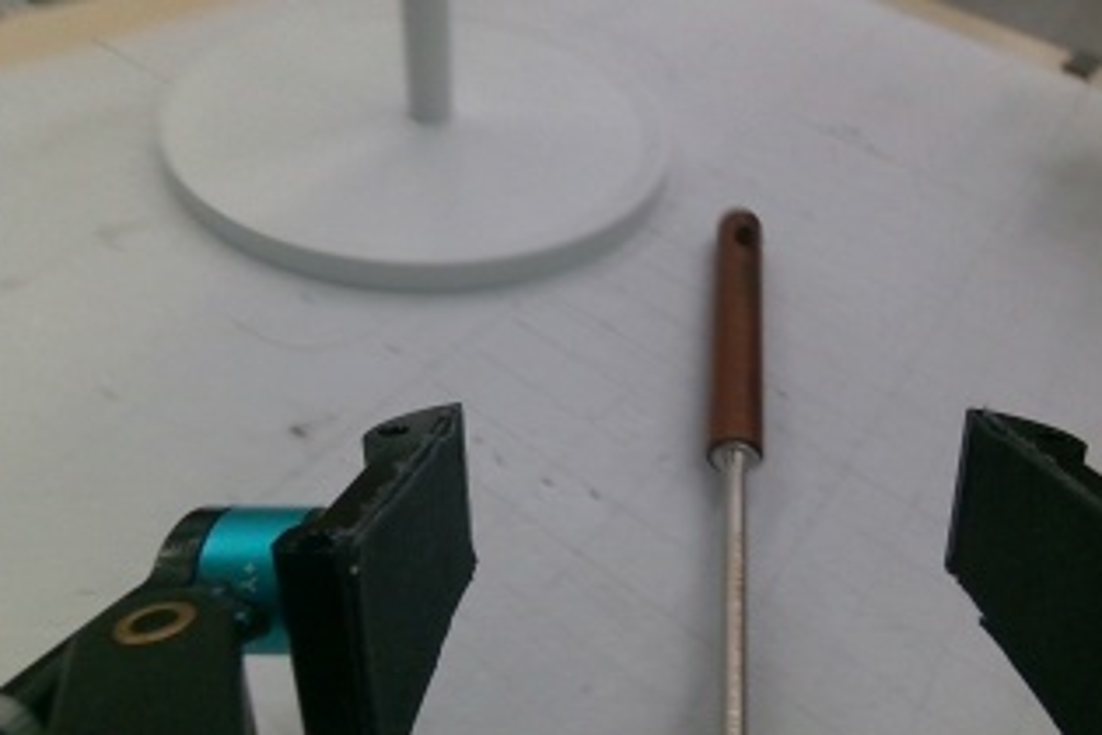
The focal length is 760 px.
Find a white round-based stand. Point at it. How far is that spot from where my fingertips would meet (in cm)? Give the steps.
Where the fingertips would meet: pixel (701, 469), depth ≈ 11.4 cm
White round-based stand: pixel (411, 169), depth ≈ 29.7 cm
Forward = object depth − fingertip depth = 29.7 − 11.4 = 18.3 cm
Right of the fingertips ≈ -9.8 cm
Down from the fingertips ≈ -10.6 cm
Distance = √(forward² + right² + down²) = √(18.3² + (-9.8)² + (-10.6)²) = 23.3 cm
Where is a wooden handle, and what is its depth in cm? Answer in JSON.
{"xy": [736, 260], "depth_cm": 27.8}
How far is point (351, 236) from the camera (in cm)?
26.6
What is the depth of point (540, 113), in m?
0.338
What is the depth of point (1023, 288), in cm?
32.1
